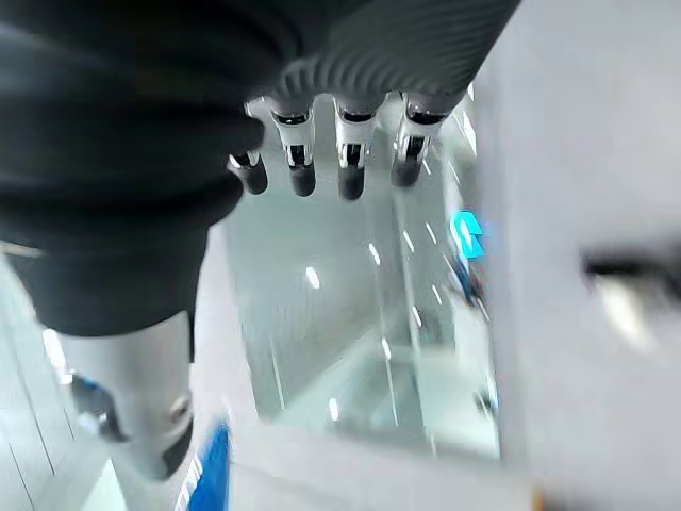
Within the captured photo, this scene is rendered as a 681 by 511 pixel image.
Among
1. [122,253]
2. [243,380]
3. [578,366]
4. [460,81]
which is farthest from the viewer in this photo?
[243,380]

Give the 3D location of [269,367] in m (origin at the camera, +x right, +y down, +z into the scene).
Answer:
(-0.151, 0.267, 0.933)

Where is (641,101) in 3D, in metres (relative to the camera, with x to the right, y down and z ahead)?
(0.411, -0.220, 0.428)

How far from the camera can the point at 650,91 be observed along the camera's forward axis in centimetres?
42.0

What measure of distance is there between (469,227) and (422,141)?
458 mm

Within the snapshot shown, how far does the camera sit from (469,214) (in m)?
0.57

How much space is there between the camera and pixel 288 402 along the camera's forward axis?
3.039 feet

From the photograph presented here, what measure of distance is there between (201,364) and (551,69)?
1021mm

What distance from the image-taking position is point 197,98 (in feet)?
0.17

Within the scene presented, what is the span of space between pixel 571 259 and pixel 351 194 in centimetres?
46.1

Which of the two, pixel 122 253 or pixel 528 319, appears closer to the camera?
pixel 122 253

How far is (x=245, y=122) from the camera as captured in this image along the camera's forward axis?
0.06m

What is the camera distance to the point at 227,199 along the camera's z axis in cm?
6.4

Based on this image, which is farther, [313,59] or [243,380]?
[243,380]

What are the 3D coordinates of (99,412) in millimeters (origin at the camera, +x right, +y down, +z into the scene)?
(-49, 31, 73)

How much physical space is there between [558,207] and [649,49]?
0.21m

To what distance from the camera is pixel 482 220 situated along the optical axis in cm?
56.0

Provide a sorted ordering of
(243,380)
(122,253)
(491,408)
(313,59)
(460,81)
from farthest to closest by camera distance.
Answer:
(243,380)
(491,408)
(460,81)
(313,59)
(122,253)

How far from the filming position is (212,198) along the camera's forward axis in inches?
2.37

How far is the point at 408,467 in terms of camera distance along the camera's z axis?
2.408 feet

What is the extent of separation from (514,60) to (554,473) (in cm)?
66.9

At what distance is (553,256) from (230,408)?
3.169 feet

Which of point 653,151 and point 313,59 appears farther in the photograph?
point 653,151
